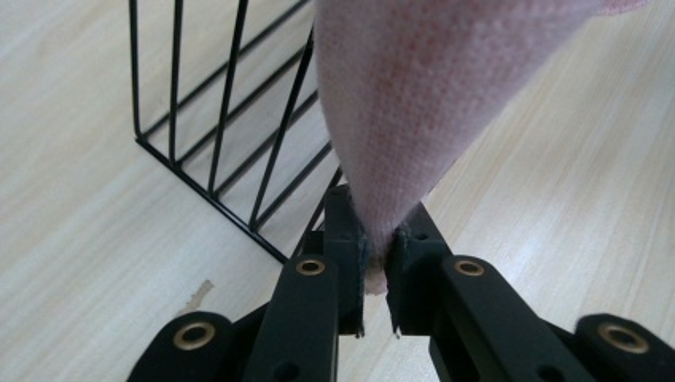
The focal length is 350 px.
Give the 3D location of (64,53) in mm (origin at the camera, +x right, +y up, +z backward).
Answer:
(-193, 98, -242)

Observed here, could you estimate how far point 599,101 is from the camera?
26.4 centimetres

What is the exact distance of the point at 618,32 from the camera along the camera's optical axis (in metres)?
0.291

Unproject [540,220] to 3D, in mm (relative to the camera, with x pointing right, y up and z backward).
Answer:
(134, -19, -226)

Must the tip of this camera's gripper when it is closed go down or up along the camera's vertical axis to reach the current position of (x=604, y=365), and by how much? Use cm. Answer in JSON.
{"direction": "down", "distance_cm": 1.8}

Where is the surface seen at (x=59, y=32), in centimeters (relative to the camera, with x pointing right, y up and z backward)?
(-20.1, 11.5, -24.8)

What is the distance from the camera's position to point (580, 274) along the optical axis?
21.6cm

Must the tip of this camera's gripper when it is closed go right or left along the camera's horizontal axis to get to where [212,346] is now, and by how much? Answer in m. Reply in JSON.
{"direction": "left", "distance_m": 0.029}

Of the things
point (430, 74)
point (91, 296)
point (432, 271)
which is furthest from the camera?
point (91, 296)

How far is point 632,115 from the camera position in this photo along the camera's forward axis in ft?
0.860

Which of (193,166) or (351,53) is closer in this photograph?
(351,53)

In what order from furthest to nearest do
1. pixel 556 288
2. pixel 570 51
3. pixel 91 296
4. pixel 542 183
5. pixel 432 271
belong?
pixel 570 51 > pixel 542 183 > pixel 556 288 > pixel 91 296 > pixel 432 271

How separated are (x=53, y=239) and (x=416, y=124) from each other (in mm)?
228

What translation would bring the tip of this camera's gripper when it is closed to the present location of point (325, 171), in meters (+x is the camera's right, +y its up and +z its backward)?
(-0.017, 0.021, -0.112)

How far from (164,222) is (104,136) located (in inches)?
2.92

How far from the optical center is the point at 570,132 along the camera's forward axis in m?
0.252

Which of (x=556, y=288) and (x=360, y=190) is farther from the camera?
(x=556, y=288)

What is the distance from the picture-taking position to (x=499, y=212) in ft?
0.742

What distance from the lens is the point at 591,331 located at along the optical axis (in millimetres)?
54

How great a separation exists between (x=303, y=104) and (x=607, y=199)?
220mm

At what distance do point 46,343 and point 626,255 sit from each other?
0.345 meters

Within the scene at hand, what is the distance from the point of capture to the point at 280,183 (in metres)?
0.220

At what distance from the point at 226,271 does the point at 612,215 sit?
9.98 inches

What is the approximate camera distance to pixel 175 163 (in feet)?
0.703

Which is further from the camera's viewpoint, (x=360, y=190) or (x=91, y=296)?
(x=91, y=296)

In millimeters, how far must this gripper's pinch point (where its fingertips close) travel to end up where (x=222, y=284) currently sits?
121

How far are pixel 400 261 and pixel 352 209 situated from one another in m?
0.020
